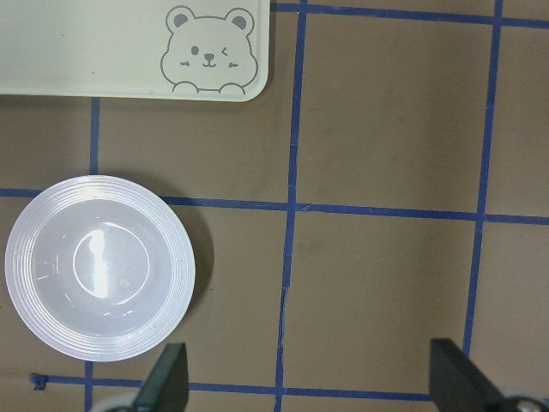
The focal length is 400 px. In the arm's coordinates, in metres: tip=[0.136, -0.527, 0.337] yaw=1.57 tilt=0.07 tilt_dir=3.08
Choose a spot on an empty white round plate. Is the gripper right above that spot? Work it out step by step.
Empty white round plate: pixel (99, 278)
Where the gripper would land: (286, 246)
Error right in the image: about -0.234 m
Error up in the image: about -0.035 m
Image right, in the arm's axes = (cos(yaw), sin(yaw)) = (cos(1.57), sin(1.57)) = (0.001, 1.000)
Image up, in the arm's axes = (-sin(yaw), cos(yaw)) = (-1.000, 0.001)
Move = error right * image right + error up * image up = -0.234 * (0.001, 1.000) + (-0.035) * (-1.000, 0.001) = (0.035, -0.234) m
New position = tip + move = (0.136, -0.527) + (0.035, -0.234) = (0.171, -0.761) m
Length of the move = sqrt(0.035^2 + (-0.234)^2) = 0.237 m
Lined up (within 0.02 m)? 0.237 >= 0.02, so no
